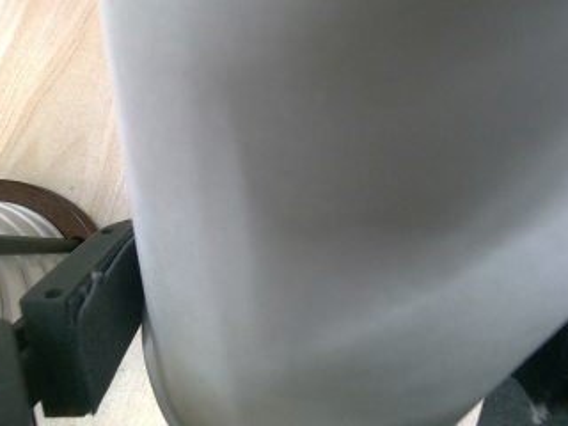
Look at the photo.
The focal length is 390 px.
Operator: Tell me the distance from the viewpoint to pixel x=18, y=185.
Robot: The depth is 18.0 centimeters.
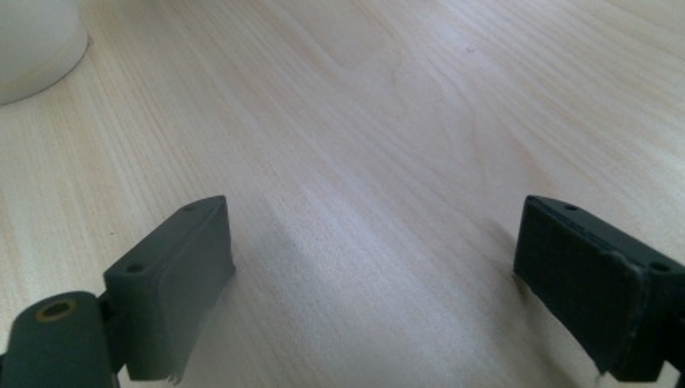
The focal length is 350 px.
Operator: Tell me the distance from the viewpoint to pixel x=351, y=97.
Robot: The depth is 13.5 centimeters.
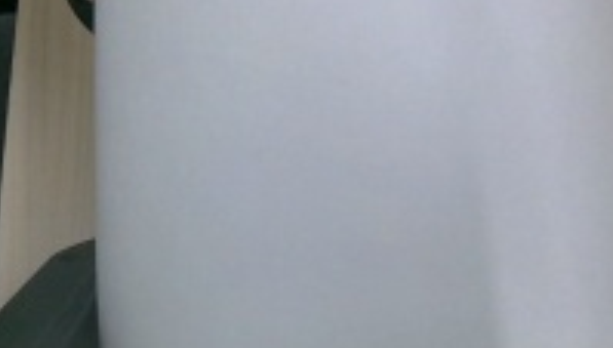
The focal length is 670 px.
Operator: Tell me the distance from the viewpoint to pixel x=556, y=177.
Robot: The depth is 7.1 centimeters.
